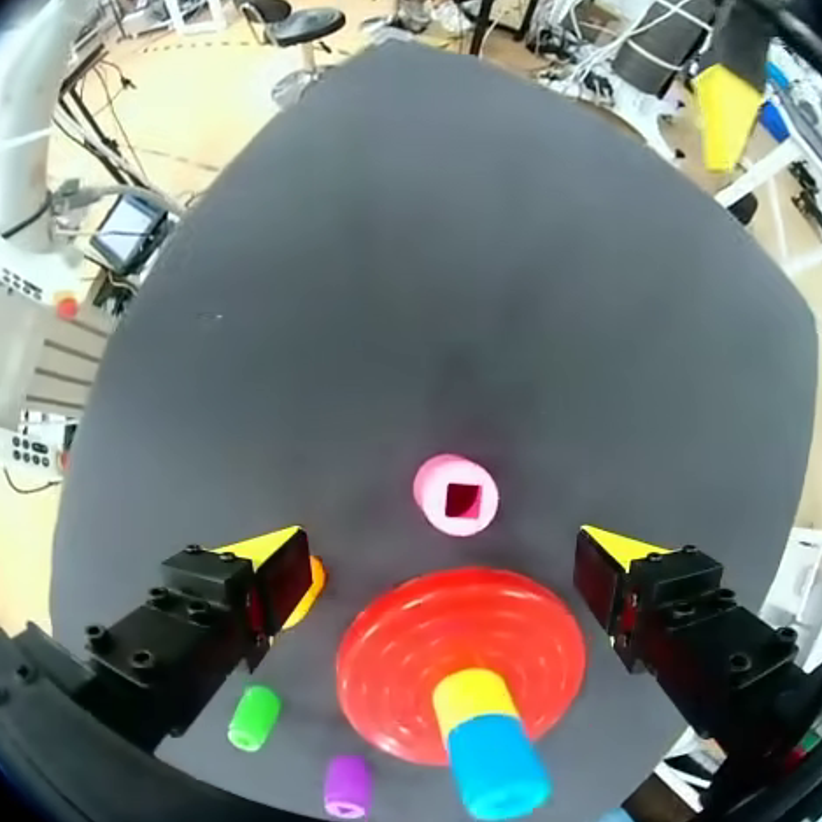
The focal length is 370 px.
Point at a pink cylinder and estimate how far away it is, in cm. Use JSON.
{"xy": [454, 489], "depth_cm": 17.1}
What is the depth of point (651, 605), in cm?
6.1
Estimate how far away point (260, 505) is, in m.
0.198
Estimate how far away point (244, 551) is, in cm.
8.0
